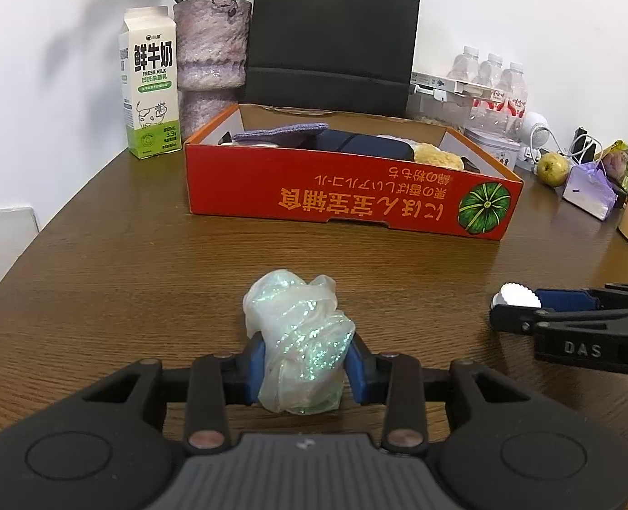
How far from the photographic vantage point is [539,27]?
1.640 ft

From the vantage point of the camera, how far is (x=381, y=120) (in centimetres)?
46.9

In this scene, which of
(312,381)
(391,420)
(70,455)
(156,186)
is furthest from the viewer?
(156,186)

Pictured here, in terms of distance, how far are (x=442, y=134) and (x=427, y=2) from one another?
29.5 centimetres

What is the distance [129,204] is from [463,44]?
0.66 metres

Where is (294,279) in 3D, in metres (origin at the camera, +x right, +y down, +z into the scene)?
(-0.010, 0.012, 0.166)

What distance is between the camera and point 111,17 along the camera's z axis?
1.414 feet

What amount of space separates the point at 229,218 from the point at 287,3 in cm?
35.2

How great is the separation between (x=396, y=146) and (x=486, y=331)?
197 mm

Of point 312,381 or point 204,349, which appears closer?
point 312,381

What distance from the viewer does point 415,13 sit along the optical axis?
1.318ft

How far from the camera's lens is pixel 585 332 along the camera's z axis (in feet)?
0.40

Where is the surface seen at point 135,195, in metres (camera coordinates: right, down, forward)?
(-0.200, -0.067, 0.340)

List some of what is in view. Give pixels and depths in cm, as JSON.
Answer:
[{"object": "red box", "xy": [346, 195], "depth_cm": 29.9}, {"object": "milk carton", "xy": [150, 82], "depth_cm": 39.2}, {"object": "black bag", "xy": [332, 37], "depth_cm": 43.3}, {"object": "brown desk", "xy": [127, 273], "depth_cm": 23.2}]

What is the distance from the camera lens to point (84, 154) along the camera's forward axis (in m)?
0.57

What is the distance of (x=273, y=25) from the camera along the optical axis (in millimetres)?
417

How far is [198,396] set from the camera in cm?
7.4

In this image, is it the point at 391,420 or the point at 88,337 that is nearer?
the point at 391,420
